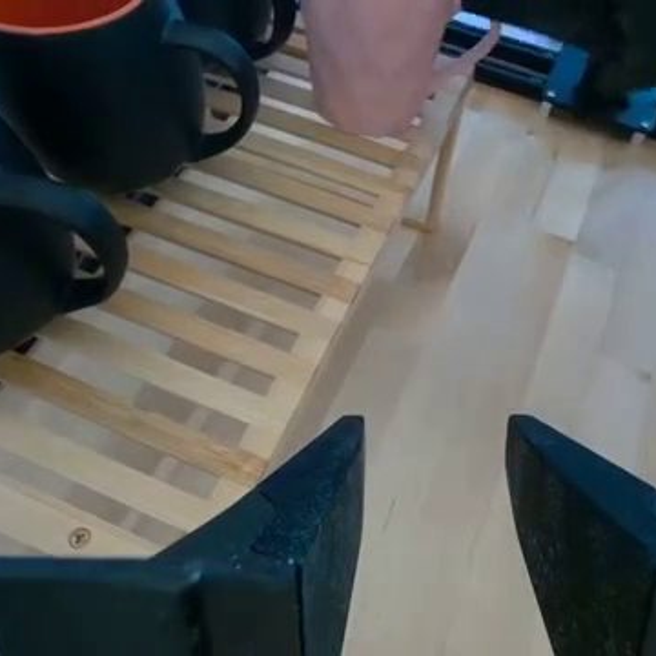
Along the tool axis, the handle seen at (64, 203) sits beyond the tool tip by 0.127m.
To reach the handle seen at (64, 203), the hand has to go left.
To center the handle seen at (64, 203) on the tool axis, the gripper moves 0.129m left and 0.026m up.
